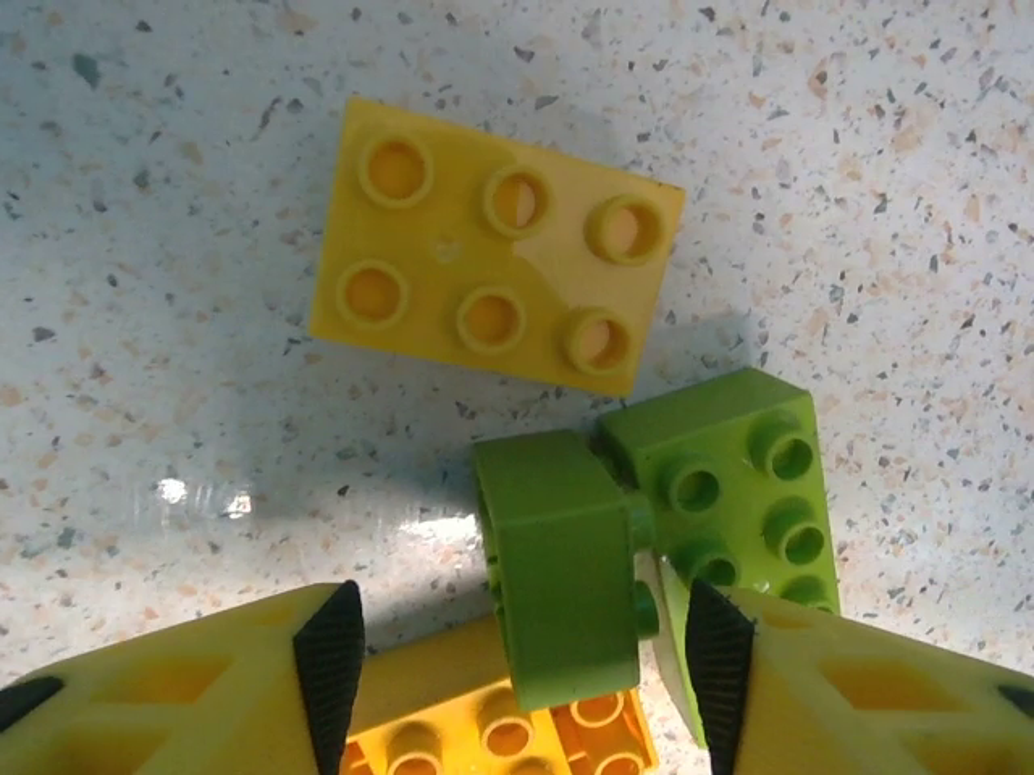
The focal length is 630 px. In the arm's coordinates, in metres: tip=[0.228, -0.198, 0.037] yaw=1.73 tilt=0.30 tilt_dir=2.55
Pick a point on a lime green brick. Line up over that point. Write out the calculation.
Lime green brick: at (558, 565)
Going straight down, the gripper lands at: (525, 617)
Gap right in the image ≈ 0.004 m
Gap up in the image ≈ 0.011 m
Image right, in the arm's axes = (cos(yaw), sin(yaw)) = (cos(1.73), sin(1.73)) = (-0.159, 0.987)
Image up, in the arm's axes = (-sin(yaw), cos(yaw)) = (-0.987, -0.159)
Move = gap right × image right + gap up × image up = 0.004 × (-0.159, 0.987) + 0.011 × (-0.987, -0.159) = (-0.011, 0.002) m
New position = tip + move = (0.228, -0.198) + (-0.011, 0.002) = (0.217, -0.196) m
Distance to move = √((-0.011)² + 0.002²) = 0.011 m
Lined up to begin with (within 0.02 m)? 0.011 < 0.02, so yes
